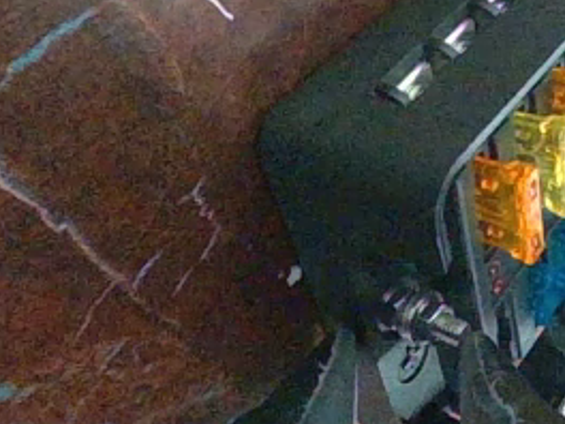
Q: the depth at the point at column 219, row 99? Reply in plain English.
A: 12 cm or so.
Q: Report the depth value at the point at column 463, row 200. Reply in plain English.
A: It's roughly 12 cm from the lens.
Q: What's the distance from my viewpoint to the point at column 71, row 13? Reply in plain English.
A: It's 10 cm away.
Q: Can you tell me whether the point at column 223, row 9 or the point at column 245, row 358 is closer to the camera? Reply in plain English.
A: Should be the point at column 223, row 9.
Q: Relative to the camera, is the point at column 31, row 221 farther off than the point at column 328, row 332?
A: No
